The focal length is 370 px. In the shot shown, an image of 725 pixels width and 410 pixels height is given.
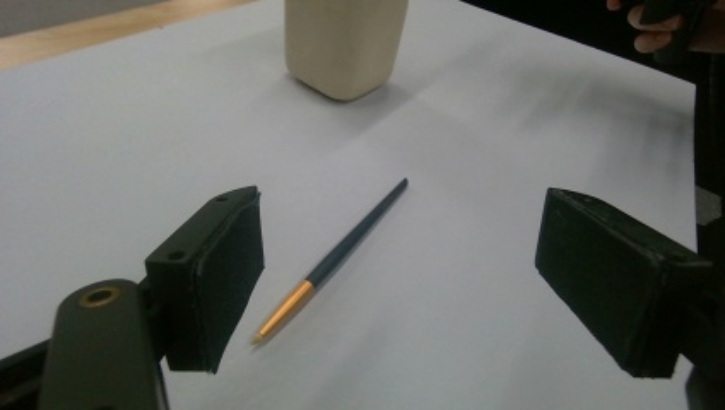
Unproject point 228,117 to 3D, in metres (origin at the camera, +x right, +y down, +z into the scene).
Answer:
(-0.106, -0.070, 0.292)

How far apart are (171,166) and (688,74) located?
65.2 cm

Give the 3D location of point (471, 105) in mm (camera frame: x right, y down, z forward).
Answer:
(105, -98, 360)

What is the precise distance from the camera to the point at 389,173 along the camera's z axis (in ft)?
0.902

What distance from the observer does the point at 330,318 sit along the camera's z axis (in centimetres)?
19.1

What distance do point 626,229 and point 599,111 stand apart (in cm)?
38.2

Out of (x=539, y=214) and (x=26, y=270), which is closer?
(x=26, y=270)

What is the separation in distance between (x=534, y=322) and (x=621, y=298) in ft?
0.490

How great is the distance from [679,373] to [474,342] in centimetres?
11.6

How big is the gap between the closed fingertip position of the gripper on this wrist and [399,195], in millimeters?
150

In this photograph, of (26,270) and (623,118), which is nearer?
(26,270)

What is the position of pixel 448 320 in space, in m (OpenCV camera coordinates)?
(0.047, 0.062, 0.201)

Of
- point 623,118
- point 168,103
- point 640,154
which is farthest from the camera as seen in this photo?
point 623,118

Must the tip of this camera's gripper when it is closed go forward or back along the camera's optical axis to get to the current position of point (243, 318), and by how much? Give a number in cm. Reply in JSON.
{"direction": "forward", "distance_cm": 7.2}

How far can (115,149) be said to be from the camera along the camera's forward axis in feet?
0.816

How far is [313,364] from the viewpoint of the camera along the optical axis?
0.173 meters

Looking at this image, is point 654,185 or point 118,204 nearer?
point 118,204

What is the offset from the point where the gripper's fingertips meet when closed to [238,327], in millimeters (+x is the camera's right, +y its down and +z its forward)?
(-70, 57, 68)

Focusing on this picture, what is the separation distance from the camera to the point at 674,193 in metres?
0.311

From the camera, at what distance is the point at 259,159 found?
0.264 m

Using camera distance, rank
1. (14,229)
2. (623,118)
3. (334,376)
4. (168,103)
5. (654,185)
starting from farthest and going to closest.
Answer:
(623,118) → (654,185) → (168,103) → (14,229) → (334,376)

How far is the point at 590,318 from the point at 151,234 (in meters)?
0.211

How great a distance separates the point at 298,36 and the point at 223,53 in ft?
0.330

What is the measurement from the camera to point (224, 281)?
78 millimetres

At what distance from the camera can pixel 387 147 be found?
29.6 cm

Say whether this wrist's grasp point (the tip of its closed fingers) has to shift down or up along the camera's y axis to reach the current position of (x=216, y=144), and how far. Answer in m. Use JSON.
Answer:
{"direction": "up", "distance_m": 0.046}

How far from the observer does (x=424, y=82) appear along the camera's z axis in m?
0.375
